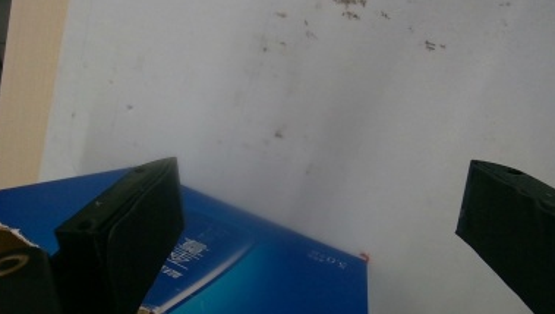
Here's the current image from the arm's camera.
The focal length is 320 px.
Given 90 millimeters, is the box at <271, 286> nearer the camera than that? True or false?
false
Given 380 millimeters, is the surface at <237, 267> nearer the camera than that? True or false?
true
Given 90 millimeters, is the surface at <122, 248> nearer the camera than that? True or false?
true
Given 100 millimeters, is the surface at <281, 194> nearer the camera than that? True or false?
false
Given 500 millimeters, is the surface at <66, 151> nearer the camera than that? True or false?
true
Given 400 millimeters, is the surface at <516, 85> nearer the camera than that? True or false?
true
